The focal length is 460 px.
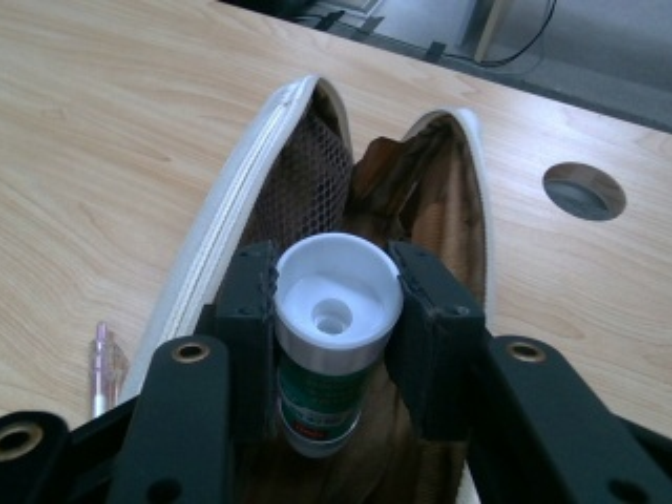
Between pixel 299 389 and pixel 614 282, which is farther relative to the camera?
pixel 614 282

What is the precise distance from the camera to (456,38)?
159.1 cm

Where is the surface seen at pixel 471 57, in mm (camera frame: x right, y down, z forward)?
(438, -636, 1535)

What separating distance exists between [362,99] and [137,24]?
214mm

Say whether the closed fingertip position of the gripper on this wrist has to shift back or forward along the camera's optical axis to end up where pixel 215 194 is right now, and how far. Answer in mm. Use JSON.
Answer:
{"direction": "forward", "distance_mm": 31}

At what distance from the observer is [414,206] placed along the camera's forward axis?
0.187 metres

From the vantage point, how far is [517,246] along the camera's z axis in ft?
0.898

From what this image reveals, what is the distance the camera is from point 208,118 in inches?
12.51

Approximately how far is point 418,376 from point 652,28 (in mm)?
2112

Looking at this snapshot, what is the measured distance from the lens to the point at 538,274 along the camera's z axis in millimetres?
264

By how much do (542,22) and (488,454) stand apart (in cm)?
175.8

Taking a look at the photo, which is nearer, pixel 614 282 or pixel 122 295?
pixel 122 295

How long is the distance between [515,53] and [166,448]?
1.731 metres

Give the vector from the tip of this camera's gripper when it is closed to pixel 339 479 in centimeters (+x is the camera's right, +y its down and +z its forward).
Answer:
(0.3, 7.9, 5.8)

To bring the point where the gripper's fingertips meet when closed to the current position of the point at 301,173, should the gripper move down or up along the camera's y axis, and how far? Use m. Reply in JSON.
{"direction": "up", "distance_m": 0.039}

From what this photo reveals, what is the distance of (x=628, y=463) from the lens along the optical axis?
0.053 m

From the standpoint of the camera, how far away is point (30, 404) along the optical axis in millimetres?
198

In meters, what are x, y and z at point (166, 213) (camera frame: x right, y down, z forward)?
(-0.102, -0.023, 0.267)

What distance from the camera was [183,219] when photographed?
26.6 cm

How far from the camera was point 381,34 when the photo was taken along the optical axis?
159.1cm

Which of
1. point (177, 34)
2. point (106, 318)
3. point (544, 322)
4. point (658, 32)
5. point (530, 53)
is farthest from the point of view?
point (658, 32)

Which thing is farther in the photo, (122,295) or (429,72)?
(429,72)

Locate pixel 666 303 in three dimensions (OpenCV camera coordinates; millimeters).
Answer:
(175, 27, 260)

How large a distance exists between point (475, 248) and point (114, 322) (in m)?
0.181

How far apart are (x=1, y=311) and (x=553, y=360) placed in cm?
25.6

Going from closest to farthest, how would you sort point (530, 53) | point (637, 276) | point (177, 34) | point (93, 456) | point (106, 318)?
point (93, 456), point (106, 318), point (637, 276), point (177, 34), point (530, 53)

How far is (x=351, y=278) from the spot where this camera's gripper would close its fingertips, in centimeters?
1.7
